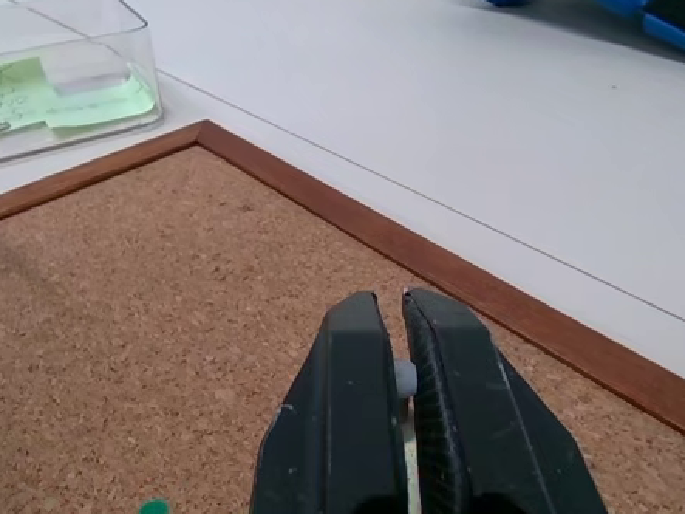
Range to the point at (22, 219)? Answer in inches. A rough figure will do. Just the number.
10

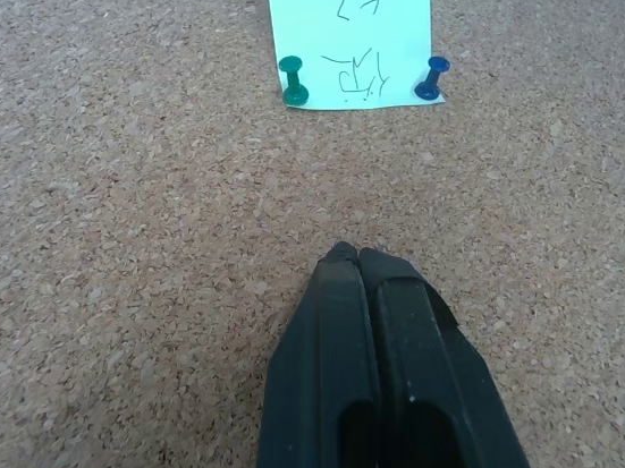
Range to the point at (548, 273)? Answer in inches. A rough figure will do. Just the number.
4

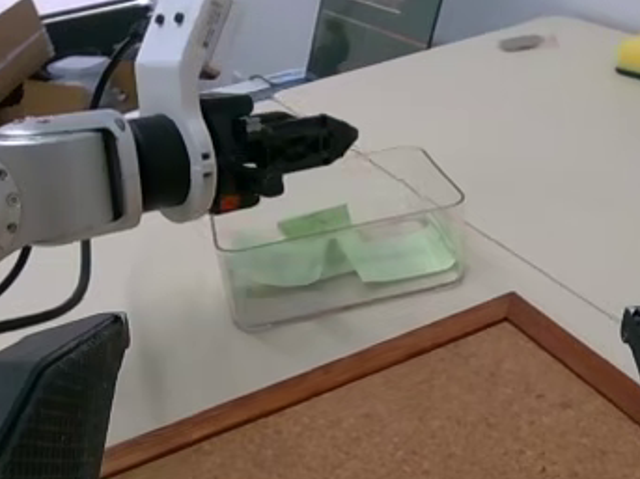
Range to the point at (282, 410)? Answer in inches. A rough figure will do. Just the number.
14

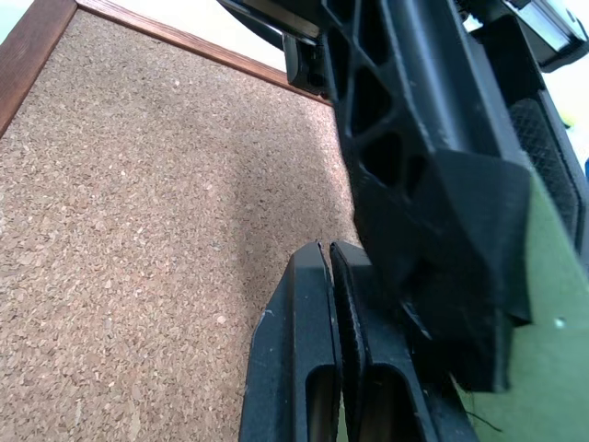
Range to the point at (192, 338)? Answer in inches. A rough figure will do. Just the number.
5

